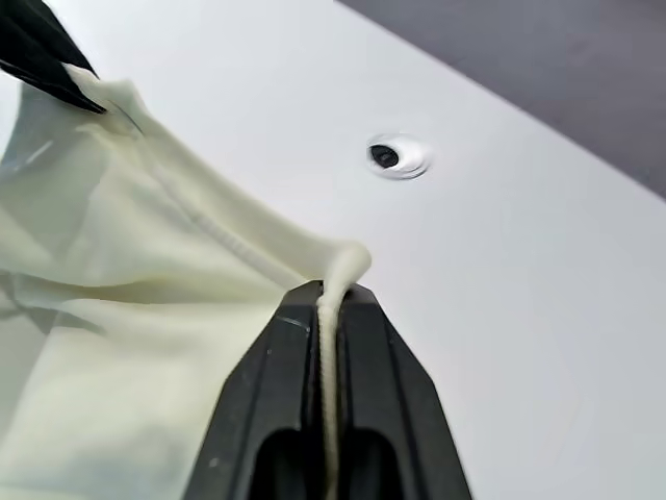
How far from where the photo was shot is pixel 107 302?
16.3 cm

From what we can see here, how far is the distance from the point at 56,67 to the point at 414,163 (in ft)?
0.797

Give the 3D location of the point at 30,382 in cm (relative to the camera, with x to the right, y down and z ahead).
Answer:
(-15.6, 5.9, 16.1)

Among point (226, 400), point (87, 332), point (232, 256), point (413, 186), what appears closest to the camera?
point (226, 400)

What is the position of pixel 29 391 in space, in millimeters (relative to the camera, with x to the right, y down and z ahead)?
(-155, 63, 159)

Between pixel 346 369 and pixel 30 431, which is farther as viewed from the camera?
pixel 30 431

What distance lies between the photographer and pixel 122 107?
14.6 centimetres

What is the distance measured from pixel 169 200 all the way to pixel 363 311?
11.0cm

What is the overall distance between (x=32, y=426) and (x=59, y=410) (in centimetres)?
1.4

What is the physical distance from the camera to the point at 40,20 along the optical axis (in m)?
0.132

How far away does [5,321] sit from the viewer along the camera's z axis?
17.6cm

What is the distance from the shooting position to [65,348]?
16.7cm

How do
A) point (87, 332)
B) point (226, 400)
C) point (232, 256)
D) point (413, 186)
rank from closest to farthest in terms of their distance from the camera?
point (226, 400), point (232, 256), point (87, 332), point (413, 186)

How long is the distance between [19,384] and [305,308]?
0.191 m

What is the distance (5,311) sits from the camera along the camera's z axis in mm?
178

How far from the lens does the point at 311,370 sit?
61 mm

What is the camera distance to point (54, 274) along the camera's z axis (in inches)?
6.31

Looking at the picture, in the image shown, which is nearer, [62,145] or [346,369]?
[346,369]

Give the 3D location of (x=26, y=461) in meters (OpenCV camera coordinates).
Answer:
(-0.143, 0.091, 0.143)

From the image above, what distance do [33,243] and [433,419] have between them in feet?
0.650

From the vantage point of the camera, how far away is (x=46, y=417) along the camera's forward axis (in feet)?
0.501

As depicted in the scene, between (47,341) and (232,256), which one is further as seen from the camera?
(47,341)

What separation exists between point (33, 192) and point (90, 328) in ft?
0.239
